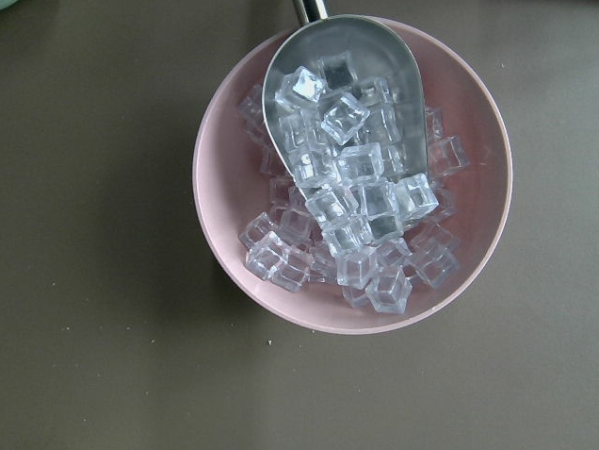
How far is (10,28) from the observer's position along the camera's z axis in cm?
37.6

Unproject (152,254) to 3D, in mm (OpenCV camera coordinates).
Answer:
(-125, 25, 369)

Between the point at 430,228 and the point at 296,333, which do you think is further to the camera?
the point at 296,333

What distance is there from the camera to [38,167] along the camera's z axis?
14.67 inches

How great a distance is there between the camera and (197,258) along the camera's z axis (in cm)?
36.9

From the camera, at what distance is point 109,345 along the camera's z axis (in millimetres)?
368

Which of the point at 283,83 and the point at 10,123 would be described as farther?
the point at 10,123

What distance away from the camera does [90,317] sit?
1.209 feet

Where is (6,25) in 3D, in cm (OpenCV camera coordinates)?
(-25.5, -17.3, 37.6)

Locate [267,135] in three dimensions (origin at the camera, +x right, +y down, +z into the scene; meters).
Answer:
(-0.024, -0.065, 0.316)

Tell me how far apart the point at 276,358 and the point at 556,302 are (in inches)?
9.39

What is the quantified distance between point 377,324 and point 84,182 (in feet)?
0.887

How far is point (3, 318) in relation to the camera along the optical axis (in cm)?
37.0

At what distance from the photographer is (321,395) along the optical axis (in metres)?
0.364

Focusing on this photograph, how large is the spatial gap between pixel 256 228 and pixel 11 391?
0.259 m

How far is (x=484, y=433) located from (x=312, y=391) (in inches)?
5.79

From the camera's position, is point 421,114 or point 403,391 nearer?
point 421,114

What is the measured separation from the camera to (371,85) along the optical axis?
278mm

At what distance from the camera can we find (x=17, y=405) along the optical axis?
36.8cm

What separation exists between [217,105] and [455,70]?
0.155m

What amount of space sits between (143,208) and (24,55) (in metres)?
0.170

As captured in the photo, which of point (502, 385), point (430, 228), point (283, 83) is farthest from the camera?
point (502, 385)

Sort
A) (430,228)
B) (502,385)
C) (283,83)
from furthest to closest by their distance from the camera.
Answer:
(502,385)
(430,228)
(283,83)
